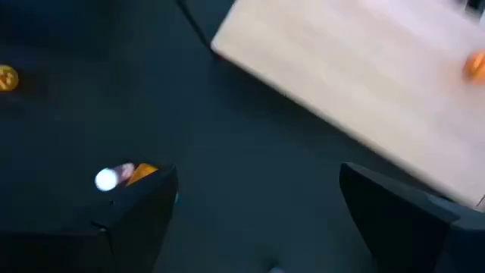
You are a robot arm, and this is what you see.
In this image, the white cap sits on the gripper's left.
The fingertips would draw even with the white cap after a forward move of 22.4 centimeters.
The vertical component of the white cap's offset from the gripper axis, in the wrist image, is 13.1 centimeters down.
